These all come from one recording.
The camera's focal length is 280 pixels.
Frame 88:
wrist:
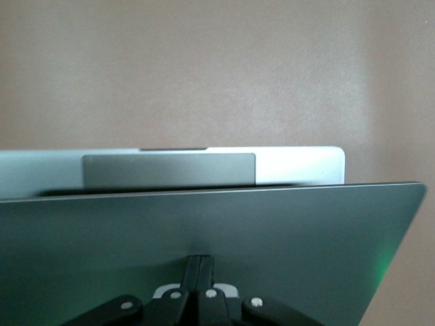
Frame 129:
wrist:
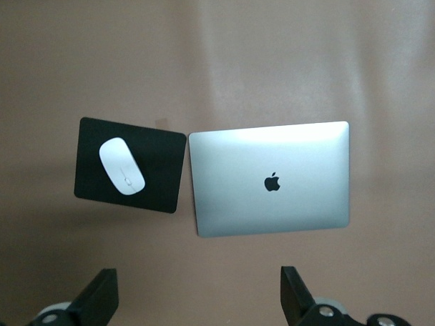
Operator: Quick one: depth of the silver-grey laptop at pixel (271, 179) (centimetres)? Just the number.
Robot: 53.6
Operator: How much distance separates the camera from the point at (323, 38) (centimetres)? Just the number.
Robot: 50.4
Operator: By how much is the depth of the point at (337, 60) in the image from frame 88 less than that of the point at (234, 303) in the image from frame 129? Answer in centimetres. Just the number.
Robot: 33.5
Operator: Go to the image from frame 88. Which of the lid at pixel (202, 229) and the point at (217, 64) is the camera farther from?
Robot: point at (217, 64)
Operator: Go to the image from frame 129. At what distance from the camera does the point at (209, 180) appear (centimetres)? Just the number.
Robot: 53.7
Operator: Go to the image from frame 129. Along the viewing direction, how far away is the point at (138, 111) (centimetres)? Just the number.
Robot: 52.5
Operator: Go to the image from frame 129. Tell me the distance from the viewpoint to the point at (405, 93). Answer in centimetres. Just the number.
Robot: 51.6
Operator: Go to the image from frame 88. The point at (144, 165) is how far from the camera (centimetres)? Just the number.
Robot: 21.5
